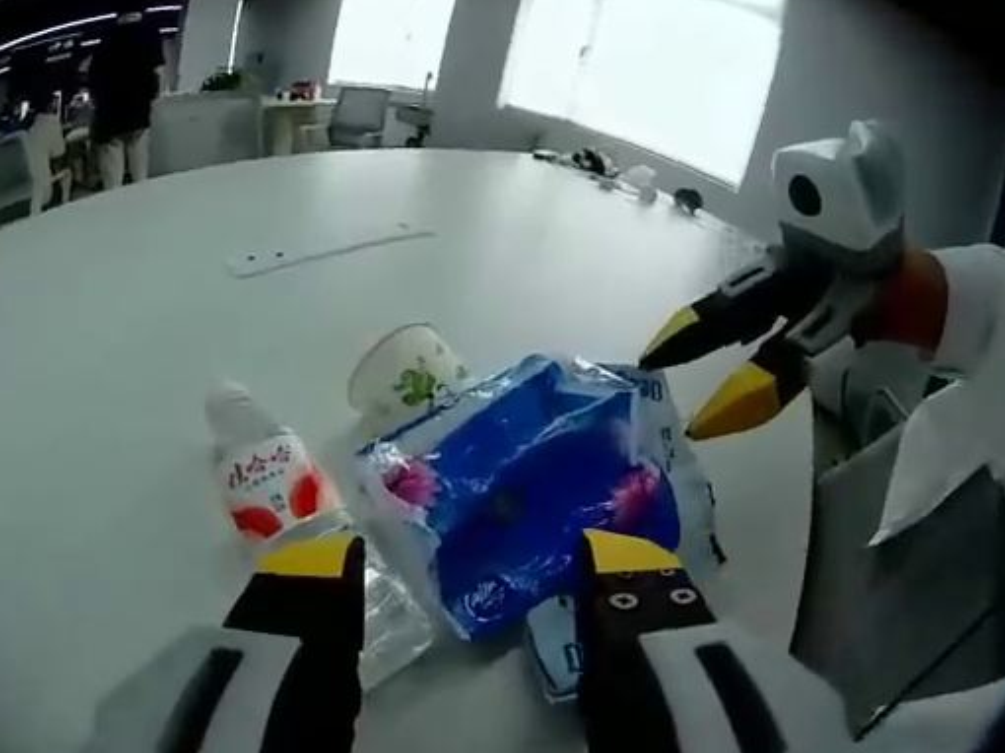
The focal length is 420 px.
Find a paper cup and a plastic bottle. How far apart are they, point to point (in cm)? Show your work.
Paper cup: pixel (410, 369), depth ~ 23.6 cm
Plastic bottle: pixel (280, 497), depth ~ 15.2 cm
Difference in the image plane ~ 6.7 cm
Depth difference = 23.6 - 15.2 = 8.4 cm
Straight-line distance = sqrt(difference in the image plane**2 + depth difference**2) = sqrt(6.7**2 + 8.4**2) = 10.7 cm
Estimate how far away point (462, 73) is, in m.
2.644
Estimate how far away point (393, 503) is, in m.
0.157
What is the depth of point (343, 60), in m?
3.400
